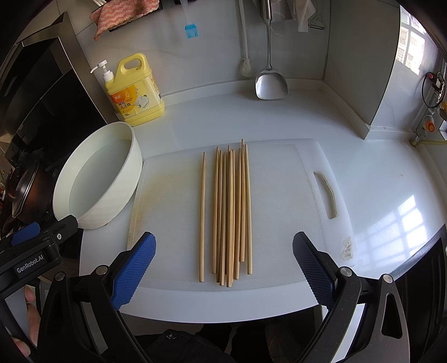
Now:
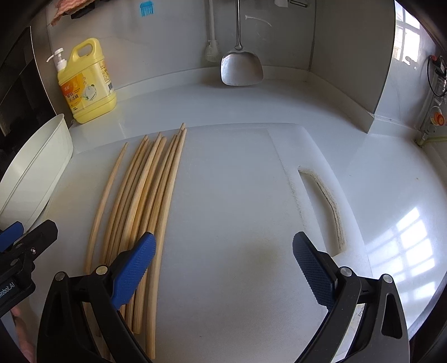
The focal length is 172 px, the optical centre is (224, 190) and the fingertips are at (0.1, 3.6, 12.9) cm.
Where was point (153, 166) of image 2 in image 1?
[234, 172]
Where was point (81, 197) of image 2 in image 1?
[177, 193]
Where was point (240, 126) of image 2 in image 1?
[279, 141]
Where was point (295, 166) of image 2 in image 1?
[311, 169]
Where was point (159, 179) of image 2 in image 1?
[240, 183]
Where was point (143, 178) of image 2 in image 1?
[231, 180]
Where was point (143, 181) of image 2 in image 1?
[232, 182]
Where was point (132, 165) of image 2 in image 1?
[217, 171]
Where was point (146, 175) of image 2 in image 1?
[232, 178]
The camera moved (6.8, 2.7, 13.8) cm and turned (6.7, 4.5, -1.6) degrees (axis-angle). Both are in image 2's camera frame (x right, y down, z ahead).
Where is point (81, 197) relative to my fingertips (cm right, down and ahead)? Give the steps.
In image 1: (177, 193)
Lens distortion: too large to triangulate
Estimated depth ≈ 15.7 cm
Right of the camera ≈ -17.5 cm
Down from the camera ≈ 0.8 cm
Offset = (right, down, depth) - fingertips = (-17.5, 0.8, 15.7) - (0.1, 3.6, 12.9) = (-17.6, -2.8, 2.8) cm
Between the fingers? no
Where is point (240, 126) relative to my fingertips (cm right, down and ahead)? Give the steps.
In image 1: (279, 141)
Lens distortion: small
With the camera's turn undone = (279, 141) rotated by (-6.7, -4.5, 1.6) degrees = (264, 164)
Parallax in y = 164 - 126 = 38 px
Pixels from centre = 164 - 190 = -26 px
Depth = (focal length · move down - pixels from centre · move ahead) / parallax = (172 · 2.7 - (-26) · 13.8) / 38 = (464.4 - (-358.8)) / 38 = 823.2 / 38 = 21.7 cm
Right of the camera ≈ 2.2 cm
Down from the camera ≈ -8.6 cm
Offset = (right, down, depth) - fingertips = (2.2, -8.6, 21.7) - (0.1, 3.6, 12.9) = (2.1, -12.2, 8.8) cm
Between the fingers? no
